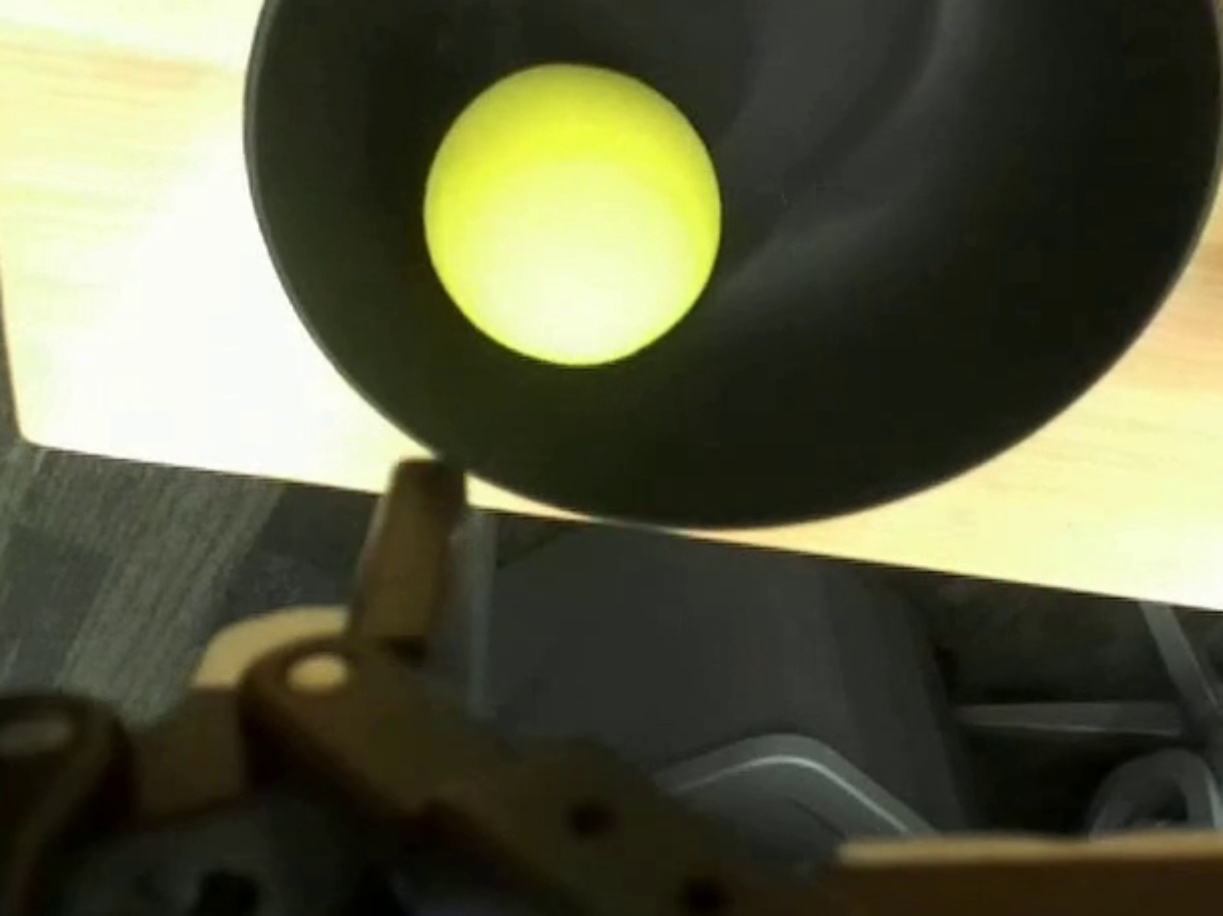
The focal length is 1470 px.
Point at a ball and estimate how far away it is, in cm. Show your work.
Location: (570, 213)
Endpoints: (572, 65), (572, 365)
Apparent span = 365 - 65 = 300 px
Real span ~ 5.6 cm
Distance = focal length * real span / apparent span = 1470 * 5.6 / 300 = 27.4 cm
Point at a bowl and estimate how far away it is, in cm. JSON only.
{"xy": [997, 161], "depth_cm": 29.9}
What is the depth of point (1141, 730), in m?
1.601
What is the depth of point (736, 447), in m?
0.322
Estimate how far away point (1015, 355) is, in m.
0.298
